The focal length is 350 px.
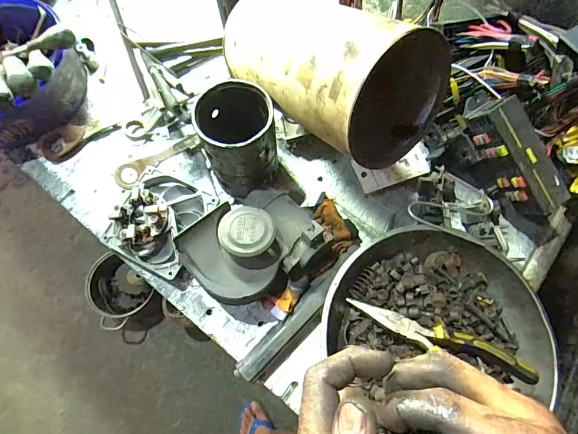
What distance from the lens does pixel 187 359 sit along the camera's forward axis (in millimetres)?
1289

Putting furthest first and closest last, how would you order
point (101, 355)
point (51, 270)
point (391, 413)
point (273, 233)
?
point (51, 270), point (101, 355), point (273, 233), point (391, 413)

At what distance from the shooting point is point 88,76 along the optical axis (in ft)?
1.914

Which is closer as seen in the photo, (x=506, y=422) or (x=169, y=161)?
(x=506, y=422)

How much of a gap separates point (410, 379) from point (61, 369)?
4.561 feet

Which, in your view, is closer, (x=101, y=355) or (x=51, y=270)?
(x=101, y=355)

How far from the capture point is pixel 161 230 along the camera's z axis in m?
0.446

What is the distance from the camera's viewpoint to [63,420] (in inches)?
46.11

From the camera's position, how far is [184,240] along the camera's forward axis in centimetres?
38.8

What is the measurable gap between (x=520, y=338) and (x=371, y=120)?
0.312 m

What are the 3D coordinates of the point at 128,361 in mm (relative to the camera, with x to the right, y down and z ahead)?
(-567, 512, 1253)

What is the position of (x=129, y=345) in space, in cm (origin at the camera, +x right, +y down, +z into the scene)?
(-57.3, 46.1, 127.2)

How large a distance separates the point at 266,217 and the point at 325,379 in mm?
215

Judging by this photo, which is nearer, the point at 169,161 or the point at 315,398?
the point at 315,398

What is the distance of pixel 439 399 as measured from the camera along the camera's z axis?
187 millimetres

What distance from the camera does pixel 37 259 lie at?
55.09 inches

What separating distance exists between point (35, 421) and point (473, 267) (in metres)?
1.455

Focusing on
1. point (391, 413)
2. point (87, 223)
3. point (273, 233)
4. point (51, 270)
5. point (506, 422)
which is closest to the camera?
point (506, 422)

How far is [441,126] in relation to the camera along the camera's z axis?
0.488 meters

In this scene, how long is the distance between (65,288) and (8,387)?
0.360 m

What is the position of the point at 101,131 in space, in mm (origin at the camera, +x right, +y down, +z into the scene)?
(-287, -131, 542)

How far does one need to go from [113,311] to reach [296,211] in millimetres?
1102

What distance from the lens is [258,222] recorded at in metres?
0.385
